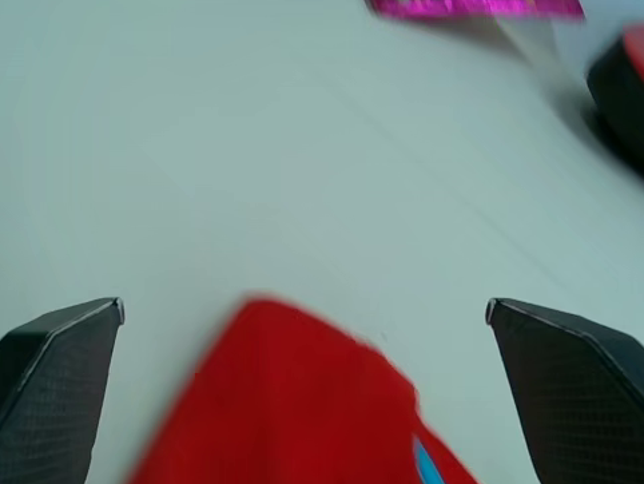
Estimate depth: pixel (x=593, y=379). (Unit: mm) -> 71 millimeters
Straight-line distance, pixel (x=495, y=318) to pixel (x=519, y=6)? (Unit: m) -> 0.527 meters
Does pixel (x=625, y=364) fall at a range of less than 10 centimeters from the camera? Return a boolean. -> true
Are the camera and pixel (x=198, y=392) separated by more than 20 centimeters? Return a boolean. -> false
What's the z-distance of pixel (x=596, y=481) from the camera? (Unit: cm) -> 7.1 centimeters
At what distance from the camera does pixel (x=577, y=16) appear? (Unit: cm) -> 57.4 centimeters
